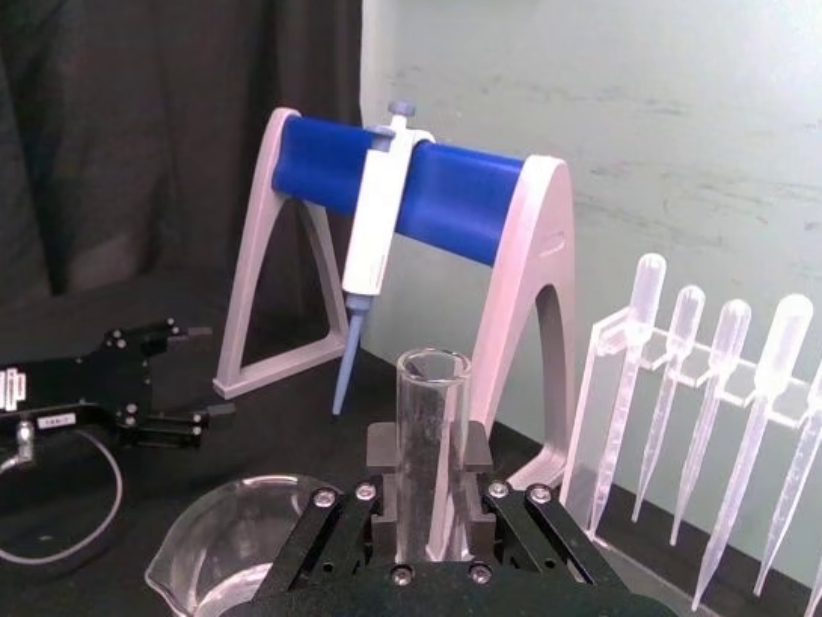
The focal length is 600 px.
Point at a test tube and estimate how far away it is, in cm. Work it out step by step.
Location: (439, 477)
Edges: (398, 455), (463, 455)
Size in pixels = 463 − 398 = 65 px
Actual size ≈ 1.6 cm
Depth = focal length × actual size / size in pixels = 600 × 1.6 / 65 = 14.8 cm
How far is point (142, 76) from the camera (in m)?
0.78
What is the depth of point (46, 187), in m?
0.74
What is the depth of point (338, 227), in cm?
100.3
